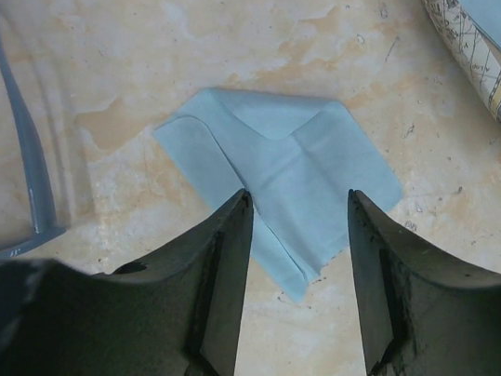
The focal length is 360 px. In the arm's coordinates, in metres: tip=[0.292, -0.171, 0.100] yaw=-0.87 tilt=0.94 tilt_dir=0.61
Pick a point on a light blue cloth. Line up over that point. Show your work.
Light blue cloth: at (298, 152)
Spot straight below the gripper: (286, 191)
Offset right in the picture ≈ 0.008 m
Offset up in the picture ≈ 0.025 m
Picture right, in the arm's axes = (cos(yaw), sin(yaw)) = (cos(-0.87), sin(-0.87)) = (0.645, -0.764)
Picture up, in the arm's axes = (-sin(yaw), cos(yaw)) = (0.764, 0.645)
Move = offset right × picture right + offset up × picture up = 0.008 × (0.645, -0.764) + 0.025 × (0.764, 0.645) = (0.024, 0.010) m
Target = tip + move = (0.292, -0.171) + (0.024, 0.010) = (0.316, -0.161) m
Distance to move = √(0.024² + 0.010²) = 0.026 m
Lined up before moving (within 0.02 m)? 0.026 ≥ 0.02, so no
